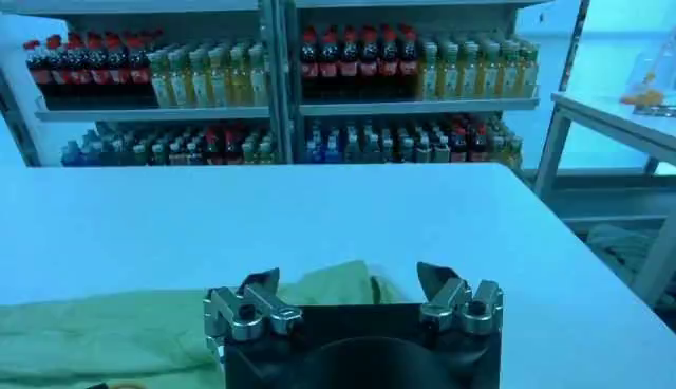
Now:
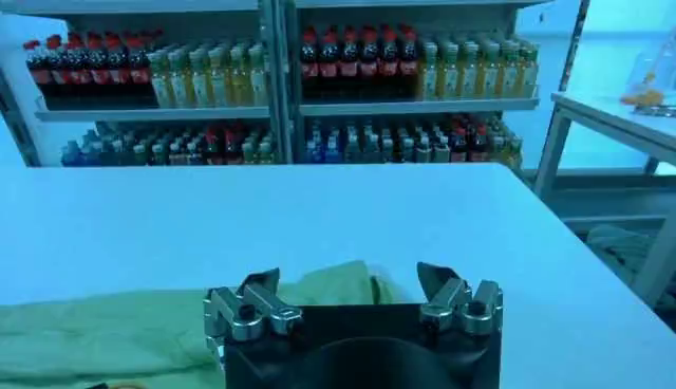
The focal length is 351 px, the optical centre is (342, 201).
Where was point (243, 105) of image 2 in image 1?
[243, 105]
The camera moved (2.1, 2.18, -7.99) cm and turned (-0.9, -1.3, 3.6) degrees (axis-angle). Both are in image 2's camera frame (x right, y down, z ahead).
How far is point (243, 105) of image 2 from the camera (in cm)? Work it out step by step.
In image 1: (243, 105)
Lens distortion: small
With the camera's turn undone = (243, 105) rotated by (0.9, 1.3, -3.6) degrees = (245, 106)
Shift in x = 245 - 243 = 2 px, too small to triangulate
Depth by eye ≈ 132.6 cm
